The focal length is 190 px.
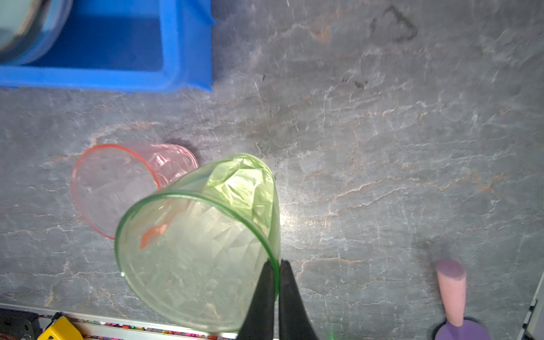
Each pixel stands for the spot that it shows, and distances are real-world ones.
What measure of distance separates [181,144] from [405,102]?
0.901 feet

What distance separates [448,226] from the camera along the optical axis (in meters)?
0.242

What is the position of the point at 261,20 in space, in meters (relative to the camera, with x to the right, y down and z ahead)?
(-0.016, -0.148, 0.212)

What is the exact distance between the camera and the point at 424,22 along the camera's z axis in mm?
201

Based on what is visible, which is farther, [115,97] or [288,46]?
[115,97]

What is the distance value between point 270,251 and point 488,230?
31.4 cm

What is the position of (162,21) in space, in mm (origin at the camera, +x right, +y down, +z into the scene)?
(-76, -89, 128)

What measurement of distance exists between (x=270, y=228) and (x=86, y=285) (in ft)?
1.309

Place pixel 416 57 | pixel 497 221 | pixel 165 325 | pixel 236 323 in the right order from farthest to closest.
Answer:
1. pixel 165 325
2. pixel 497 221
3. pixel 416 57
4. pixel 236 323

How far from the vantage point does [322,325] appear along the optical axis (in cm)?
28.6

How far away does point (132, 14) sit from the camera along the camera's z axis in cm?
21.5

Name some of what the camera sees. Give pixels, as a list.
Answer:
- green cup [199,244]

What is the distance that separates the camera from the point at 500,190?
0.750 feet

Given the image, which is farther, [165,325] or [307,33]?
[165,325]

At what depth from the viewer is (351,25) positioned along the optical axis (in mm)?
206

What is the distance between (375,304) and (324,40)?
333 mm

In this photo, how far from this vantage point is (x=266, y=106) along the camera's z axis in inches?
9.03

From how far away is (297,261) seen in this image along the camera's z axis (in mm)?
268
